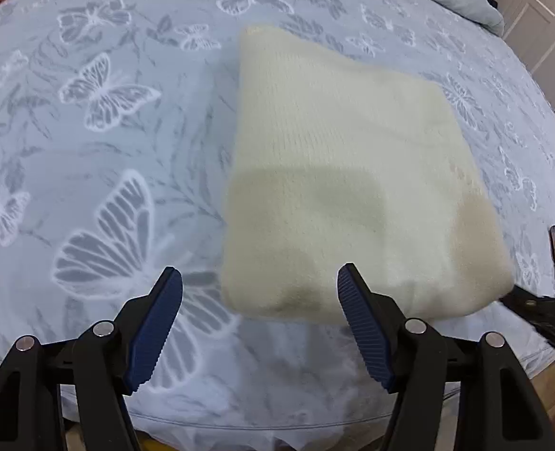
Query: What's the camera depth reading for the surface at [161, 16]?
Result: 316 millimetres
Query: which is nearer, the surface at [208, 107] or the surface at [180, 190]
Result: the surface at [180, 190]
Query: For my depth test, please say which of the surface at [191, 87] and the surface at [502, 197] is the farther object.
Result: the surface at [502, 197]
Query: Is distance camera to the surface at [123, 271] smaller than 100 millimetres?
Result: no
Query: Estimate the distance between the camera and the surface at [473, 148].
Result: 360 millimetres
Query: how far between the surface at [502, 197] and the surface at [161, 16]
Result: 558 millimetres
